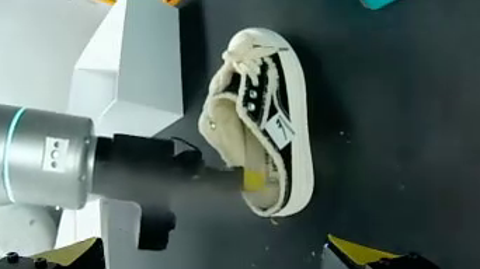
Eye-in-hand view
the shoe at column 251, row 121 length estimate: 22.6 centimeters
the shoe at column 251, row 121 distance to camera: 31.6 centimeters
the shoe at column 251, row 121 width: 12.3 centimeters
